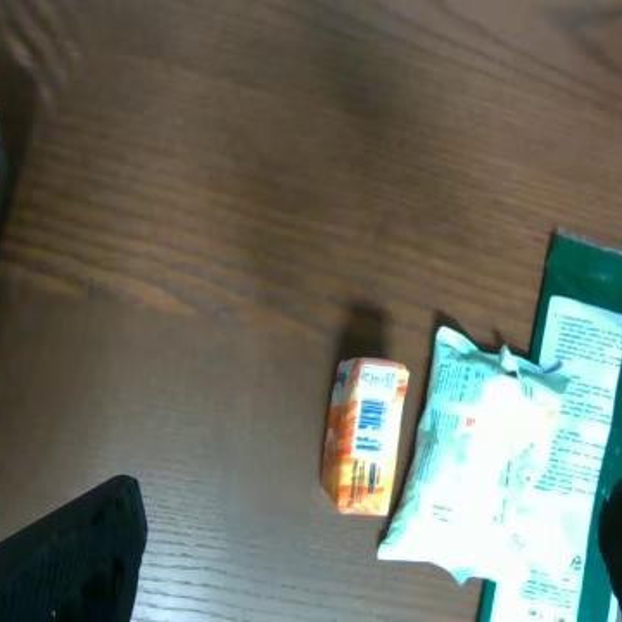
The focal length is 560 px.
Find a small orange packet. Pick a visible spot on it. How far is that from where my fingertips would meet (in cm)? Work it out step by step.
Where the fingertips would meet: pixel (363, 510), depth ~ 9.5 cm
Small orange packet: pixel (370, 382), depth ~ 27.5 cm
Forward = object depth - fingertip depth = 27.5 - 9.5 = 18.0 cm
Right of the fingertips ~ 0.2 cm
Down from the fingertips ~ 0.1 cm
Total distance = sqrt(forward**2 + right**2 + down**2) = sqrt(18.0**2 + 0.2**2 + 0.1**2) = 18.0 cm
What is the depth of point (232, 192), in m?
0.33
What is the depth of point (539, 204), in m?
0.37
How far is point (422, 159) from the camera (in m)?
0.35
